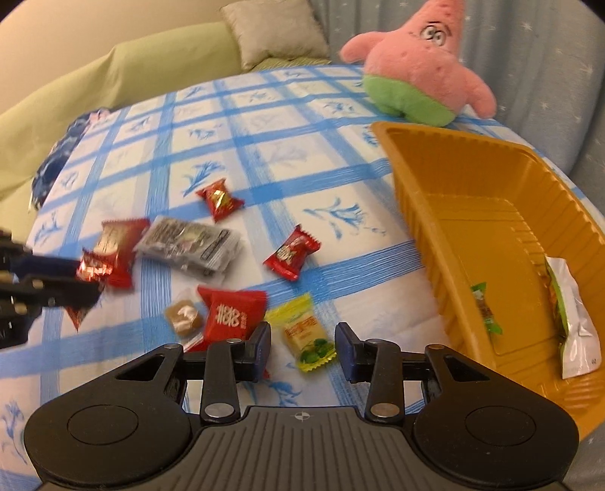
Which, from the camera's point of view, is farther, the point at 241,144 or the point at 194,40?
the point at 194,40

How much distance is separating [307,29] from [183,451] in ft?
4.857

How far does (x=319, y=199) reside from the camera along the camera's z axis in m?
0.265

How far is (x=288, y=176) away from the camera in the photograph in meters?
0.291

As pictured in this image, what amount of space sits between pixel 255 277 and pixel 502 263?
8.56 inches

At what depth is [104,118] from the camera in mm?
474

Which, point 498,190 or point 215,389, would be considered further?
point 498,190

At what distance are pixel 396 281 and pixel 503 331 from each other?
9.6 cm

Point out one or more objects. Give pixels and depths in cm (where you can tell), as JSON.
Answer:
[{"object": "white-green pouch", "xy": [571, 321]}, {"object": "yellow candy", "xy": [304, 336], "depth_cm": 16.8}]

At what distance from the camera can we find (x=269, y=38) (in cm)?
95.3

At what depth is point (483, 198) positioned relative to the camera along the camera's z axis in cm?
26.7

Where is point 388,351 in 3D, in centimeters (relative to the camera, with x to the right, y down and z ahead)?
(2.9, 3.0, 8.7)

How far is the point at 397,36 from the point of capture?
11.81 inches

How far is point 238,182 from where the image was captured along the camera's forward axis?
11.22 inches

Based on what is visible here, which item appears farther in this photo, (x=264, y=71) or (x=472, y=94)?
(x=264, y=71)

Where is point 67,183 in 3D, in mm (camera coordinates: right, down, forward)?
(-360, -120, 312)

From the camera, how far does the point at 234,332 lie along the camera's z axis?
15.2cm

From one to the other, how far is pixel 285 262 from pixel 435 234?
106 millimetres
